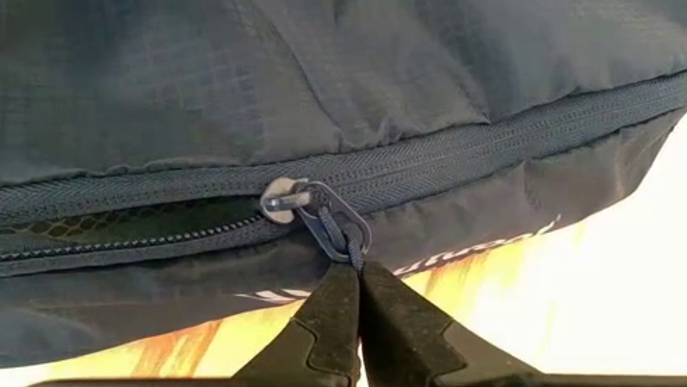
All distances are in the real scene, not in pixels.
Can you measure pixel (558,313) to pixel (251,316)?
about 5.4 inches
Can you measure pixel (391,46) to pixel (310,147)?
about 1.8 inches
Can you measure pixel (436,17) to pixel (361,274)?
about 3.4 inches
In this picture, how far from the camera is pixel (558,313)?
about 8.1 inches
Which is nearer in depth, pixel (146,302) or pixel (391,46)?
pixel (146,302)
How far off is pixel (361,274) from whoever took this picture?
about 3.8 inches
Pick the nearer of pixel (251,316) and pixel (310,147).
pixel (310,147)
